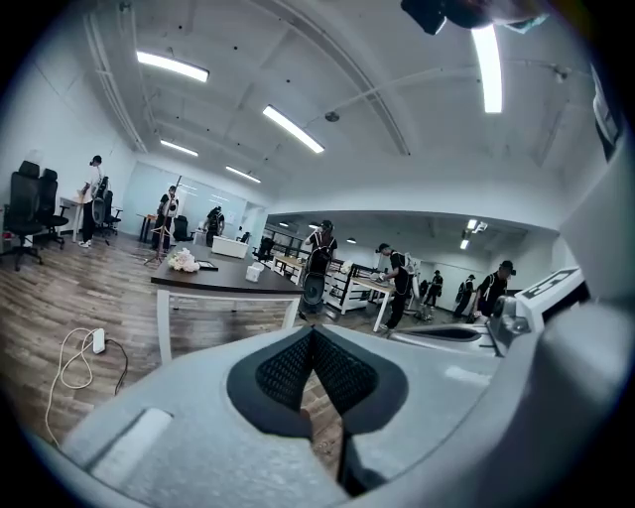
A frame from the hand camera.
[INFO] nearer the camera, pixel x=432, y=184 or pixel x=336, y=269: pixel x=432, y=184
[INFO] which nearer pixel x=380, y=159 vs pixel x=257, y=254: pixel x=380, y=159
[INFO] pixel x=449, y=298 range from camera: 4.44 meters
